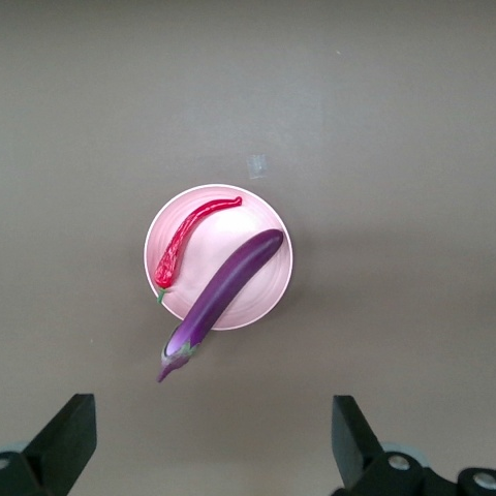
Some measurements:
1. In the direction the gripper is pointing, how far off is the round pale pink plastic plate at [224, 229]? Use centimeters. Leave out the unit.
38.2
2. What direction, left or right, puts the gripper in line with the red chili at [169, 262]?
left
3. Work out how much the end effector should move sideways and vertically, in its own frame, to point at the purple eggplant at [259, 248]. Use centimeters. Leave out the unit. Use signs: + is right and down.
(+3.4, -3.7)
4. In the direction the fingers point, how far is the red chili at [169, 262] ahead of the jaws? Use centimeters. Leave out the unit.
36.5
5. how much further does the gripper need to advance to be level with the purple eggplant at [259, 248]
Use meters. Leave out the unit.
0.347
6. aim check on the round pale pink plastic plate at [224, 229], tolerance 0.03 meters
No.
